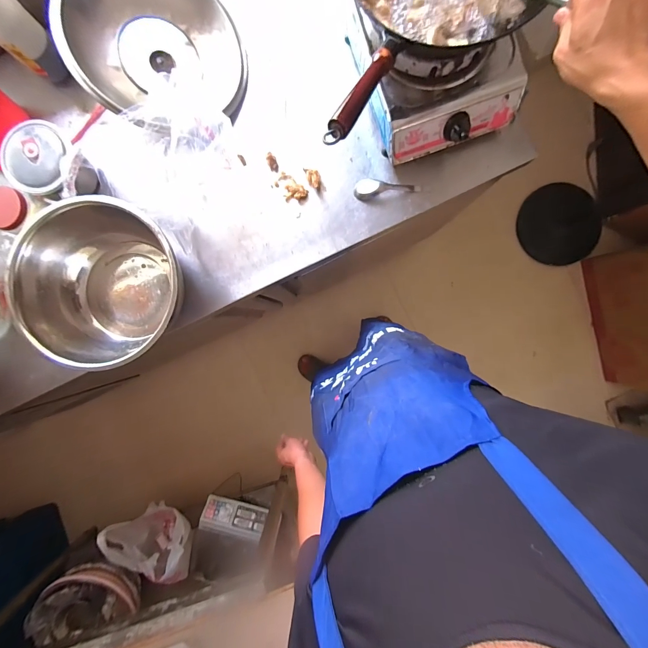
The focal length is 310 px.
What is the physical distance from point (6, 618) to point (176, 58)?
1877mm

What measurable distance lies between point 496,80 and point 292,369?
4.567ft

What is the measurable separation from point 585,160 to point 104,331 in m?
2.08

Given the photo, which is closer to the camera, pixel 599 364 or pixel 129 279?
pixel 129 279

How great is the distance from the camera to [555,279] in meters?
1.45

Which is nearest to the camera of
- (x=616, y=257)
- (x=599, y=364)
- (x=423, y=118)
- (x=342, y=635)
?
(x=342, y=635)

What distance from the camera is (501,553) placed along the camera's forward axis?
19.2 centimetres

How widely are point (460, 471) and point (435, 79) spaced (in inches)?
27.12

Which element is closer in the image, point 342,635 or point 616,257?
point 342,635

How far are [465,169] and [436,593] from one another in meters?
0.81

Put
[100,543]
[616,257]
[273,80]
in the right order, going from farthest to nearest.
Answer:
1. [616,257]
2. [100,543]
3. [273,80]

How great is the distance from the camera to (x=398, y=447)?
32.5 cm

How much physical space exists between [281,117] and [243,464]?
5.377 feet

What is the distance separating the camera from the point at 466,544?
0.21 meters

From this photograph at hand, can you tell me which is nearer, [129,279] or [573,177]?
[129,279]

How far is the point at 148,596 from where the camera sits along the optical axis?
132.3 centimetres

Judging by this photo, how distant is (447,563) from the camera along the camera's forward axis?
20.7 cm

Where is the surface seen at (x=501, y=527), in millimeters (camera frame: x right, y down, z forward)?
(118, 135, 203)

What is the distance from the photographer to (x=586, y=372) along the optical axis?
1.49 metres

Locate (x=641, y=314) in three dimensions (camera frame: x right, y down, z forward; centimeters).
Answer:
(130.1, -3.9, 125.2)

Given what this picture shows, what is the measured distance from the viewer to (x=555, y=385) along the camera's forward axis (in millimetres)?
1459

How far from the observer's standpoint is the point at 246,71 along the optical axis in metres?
0.69

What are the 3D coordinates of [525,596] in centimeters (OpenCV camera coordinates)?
(11.1, 14.9, 16.7)
